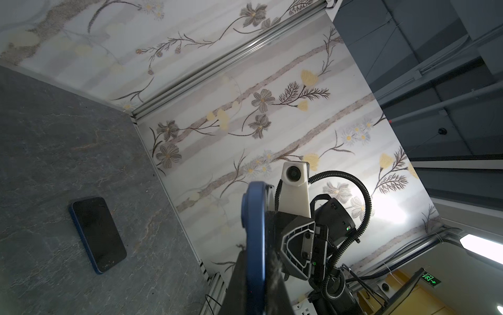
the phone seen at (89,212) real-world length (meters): 0.144
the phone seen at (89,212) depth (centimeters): 37.0
